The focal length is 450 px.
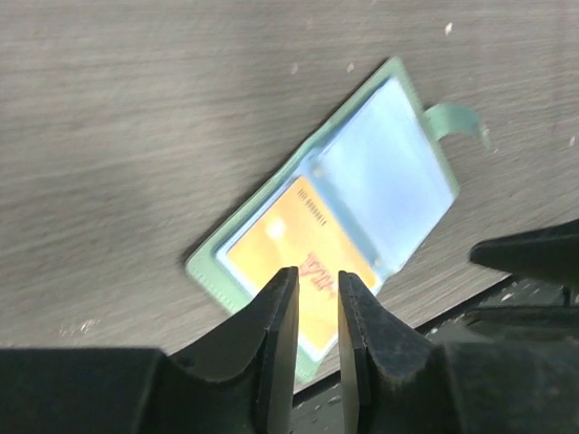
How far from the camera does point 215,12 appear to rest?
0.194 meters

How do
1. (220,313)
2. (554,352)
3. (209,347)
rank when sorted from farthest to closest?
(220,313), (209,347), (554,352)

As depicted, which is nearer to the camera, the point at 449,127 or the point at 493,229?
the point at 449,127

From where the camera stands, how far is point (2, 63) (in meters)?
0.160

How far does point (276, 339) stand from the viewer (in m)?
0.088

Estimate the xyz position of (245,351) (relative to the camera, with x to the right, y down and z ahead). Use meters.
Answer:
(-0.007, 0.024, 0.080)

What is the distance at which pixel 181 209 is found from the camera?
202 mm

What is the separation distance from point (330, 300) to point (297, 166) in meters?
0.077

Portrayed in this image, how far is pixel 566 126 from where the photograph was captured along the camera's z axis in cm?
36.3

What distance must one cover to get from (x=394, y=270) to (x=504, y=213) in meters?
0.128

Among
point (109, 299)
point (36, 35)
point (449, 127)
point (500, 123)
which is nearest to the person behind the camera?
point (36, 35)

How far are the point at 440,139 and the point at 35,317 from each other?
0.235 m

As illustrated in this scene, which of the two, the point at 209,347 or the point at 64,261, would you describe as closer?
the point at 209,347

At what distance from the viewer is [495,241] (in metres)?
0.193

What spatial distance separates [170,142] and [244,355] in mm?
135

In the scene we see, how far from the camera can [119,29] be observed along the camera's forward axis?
6.94 inches

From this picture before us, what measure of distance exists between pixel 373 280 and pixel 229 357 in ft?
0.645

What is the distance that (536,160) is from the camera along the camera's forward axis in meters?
0.348

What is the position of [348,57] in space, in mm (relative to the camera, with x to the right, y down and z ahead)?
(31, -83, 234)

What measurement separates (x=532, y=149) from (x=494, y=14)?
0.111 meters

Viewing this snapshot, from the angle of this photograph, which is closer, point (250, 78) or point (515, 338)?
point (515, 338)

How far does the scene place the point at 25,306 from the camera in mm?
177

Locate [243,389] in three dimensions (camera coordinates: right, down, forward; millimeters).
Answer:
(-5, 20, 54)
